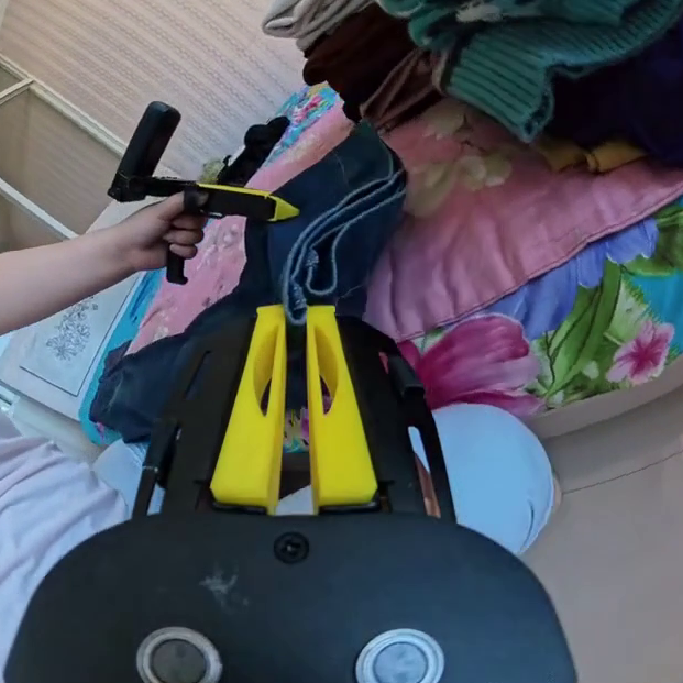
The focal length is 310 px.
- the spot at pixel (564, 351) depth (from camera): 0.221m.
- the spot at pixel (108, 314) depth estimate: 1.348m.
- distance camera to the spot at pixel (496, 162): 0.271m.
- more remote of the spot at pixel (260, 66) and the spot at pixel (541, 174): The spot at pixel (260, 66).
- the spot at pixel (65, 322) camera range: 1.149m.
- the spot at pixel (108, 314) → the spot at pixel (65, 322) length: 0.247m.
